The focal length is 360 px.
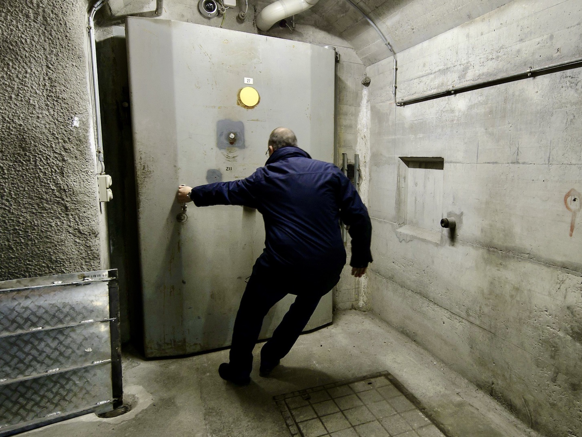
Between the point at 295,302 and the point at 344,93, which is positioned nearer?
the point at 295,302

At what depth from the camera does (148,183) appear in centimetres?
220

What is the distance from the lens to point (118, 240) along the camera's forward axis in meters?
2.45

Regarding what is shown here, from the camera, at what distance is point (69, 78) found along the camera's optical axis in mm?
1618

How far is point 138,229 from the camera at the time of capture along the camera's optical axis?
225cm

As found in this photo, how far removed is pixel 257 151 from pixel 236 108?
30 cm

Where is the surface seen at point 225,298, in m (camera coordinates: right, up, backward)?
(-0.46, -0.56, -2.50)

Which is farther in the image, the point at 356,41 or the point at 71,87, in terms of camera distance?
the point at 356,41

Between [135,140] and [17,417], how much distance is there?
1517mm

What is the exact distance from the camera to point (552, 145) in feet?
5.73

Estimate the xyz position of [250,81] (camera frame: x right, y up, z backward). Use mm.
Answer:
(-269, 899, -2357)

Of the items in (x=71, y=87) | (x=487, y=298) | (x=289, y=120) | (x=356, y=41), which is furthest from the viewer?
(x=356, y=41)

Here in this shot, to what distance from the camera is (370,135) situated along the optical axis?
311cm

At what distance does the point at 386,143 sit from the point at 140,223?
1.94 meters

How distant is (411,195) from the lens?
106 inches

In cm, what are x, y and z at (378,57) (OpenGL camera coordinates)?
(70, 130, -293)

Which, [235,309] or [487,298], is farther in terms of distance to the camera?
[235,309]

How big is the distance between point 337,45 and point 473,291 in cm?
217

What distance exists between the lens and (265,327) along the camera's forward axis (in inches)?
104

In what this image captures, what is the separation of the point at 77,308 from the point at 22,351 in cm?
28

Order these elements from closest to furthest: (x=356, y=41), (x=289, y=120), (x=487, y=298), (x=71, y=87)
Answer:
(x=71, y=87) < (x=487, y=298) < (x=289, y=120) < (x=356, y=41)

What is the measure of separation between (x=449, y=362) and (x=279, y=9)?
266 cm

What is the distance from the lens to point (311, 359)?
246cm
